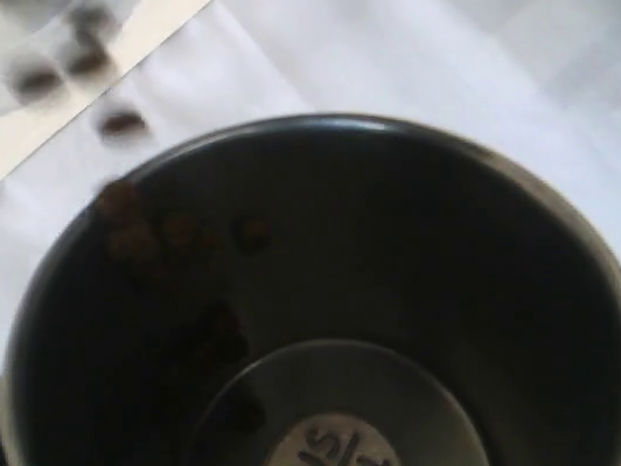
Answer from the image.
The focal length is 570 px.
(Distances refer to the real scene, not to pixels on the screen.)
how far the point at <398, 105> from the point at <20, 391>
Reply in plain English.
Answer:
Around 56.3 centimetres.
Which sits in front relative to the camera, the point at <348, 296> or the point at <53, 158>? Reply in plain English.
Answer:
The point at <348, 296> is closer.
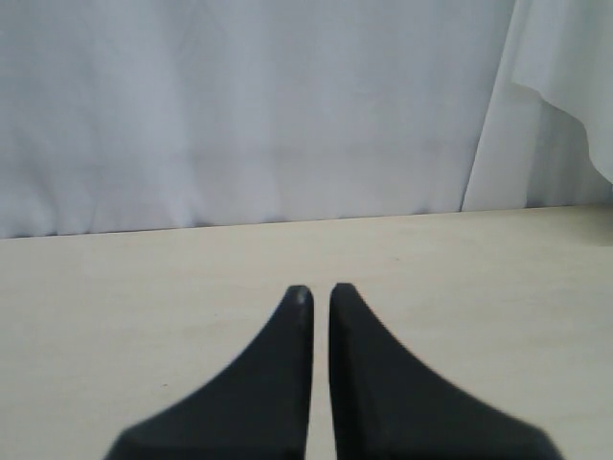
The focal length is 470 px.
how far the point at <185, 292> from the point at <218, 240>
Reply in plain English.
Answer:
Around 14.0 centimetres.
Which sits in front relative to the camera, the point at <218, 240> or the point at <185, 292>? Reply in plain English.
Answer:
The point at <185, 292> is closer.
